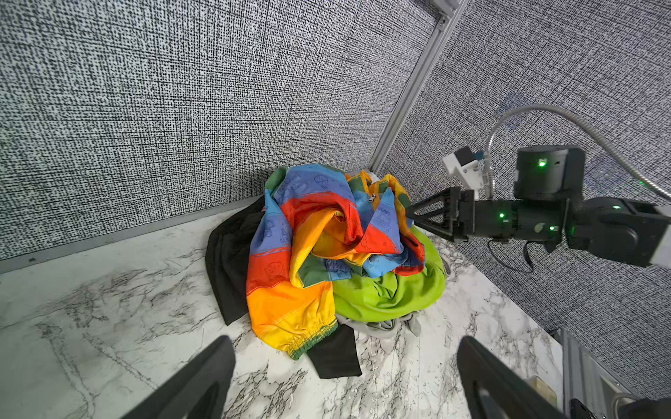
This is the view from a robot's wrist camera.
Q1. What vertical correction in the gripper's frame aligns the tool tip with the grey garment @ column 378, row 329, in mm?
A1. 259 millimeters down.

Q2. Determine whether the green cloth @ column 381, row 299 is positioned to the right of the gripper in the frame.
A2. Yep.

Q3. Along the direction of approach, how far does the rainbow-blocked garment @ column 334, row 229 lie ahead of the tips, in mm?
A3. 253 millimeters.

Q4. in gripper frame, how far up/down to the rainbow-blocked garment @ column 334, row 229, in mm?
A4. 95 millimeters down.

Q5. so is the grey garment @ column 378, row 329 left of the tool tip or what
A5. Nope.

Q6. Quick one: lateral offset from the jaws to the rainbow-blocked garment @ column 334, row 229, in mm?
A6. 10 millimeters left.

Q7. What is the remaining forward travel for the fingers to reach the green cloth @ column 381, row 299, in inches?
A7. 9 inches.

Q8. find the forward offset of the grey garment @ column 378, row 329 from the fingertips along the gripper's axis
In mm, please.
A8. 215 millimeters.

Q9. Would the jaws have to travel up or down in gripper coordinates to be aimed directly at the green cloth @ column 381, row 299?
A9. Down.

